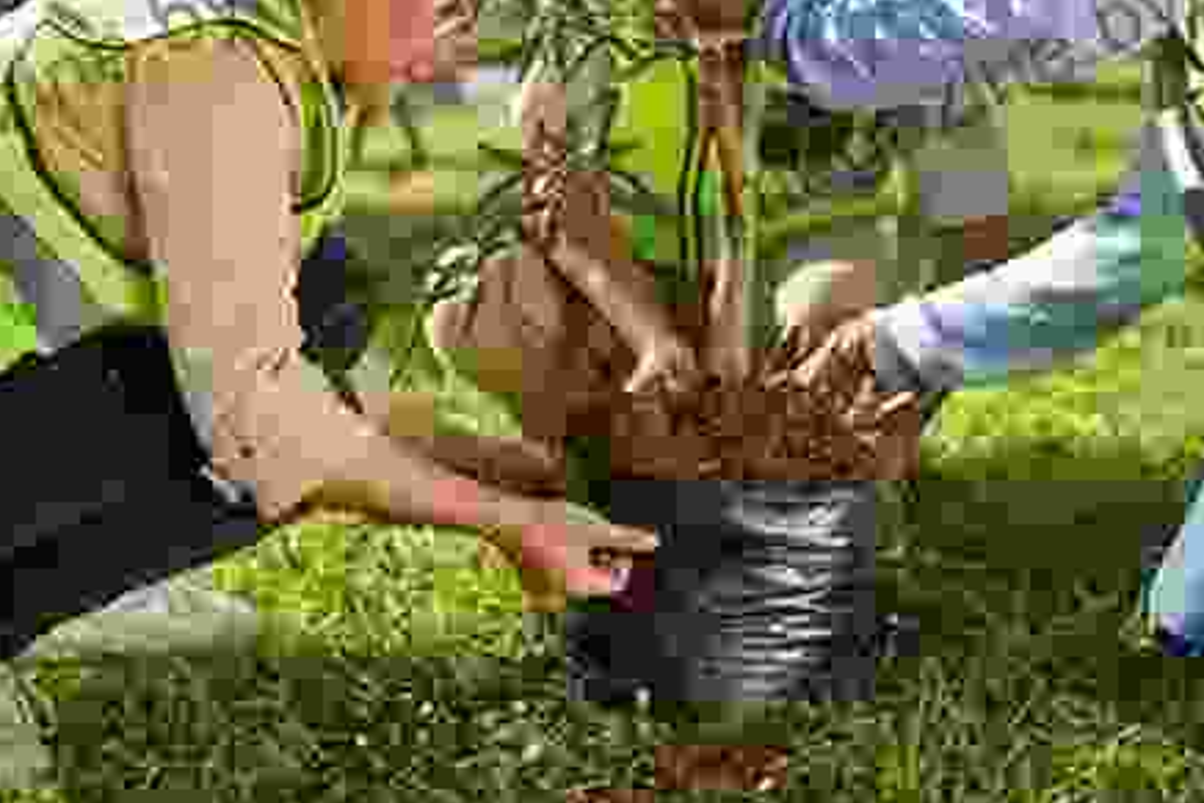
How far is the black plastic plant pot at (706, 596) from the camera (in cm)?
206.2
